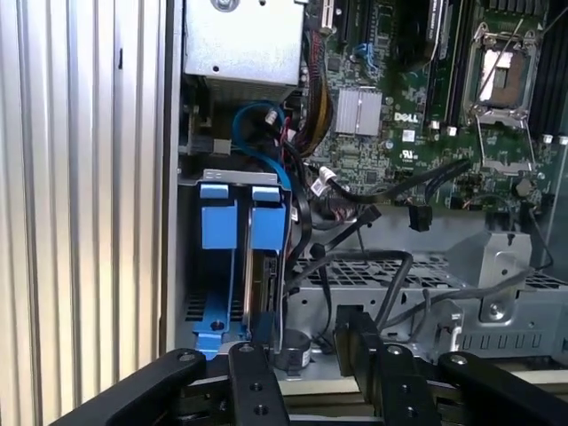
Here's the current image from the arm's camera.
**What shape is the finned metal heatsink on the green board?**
Roughly square

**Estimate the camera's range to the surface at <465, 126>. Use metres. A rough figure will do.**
It's about 0.37 m away.

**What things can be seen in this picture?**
There is an open computer case with a green circuit board, cables, blue plastic brackets and a metal box, plus a ridged pale panel on the left and black gripper fingers at the bottom.

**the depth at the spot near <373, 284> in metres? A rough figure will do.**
Depth: 0.31 m.

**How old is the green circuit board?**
I can't tell the circuit board's age from this photo.

